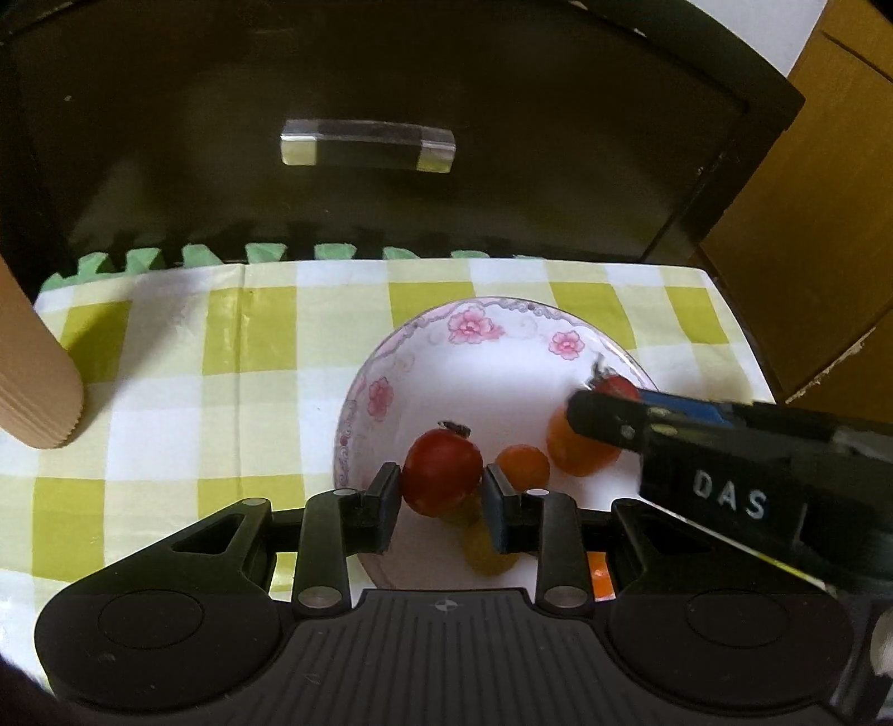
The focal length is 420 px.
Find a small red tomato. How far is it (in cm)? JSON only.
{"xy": [441, 467], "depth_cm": 14.3}
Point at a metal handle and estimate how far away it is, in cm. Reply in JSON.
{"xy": [379, 144], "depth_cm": 18.6}
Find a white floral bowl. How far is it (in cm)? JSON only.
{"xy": [485, 364], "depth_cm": 22.9}
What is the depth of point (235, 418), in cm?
19.3
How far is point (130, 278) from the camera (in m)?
0.209
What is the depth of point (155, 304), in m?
0.207
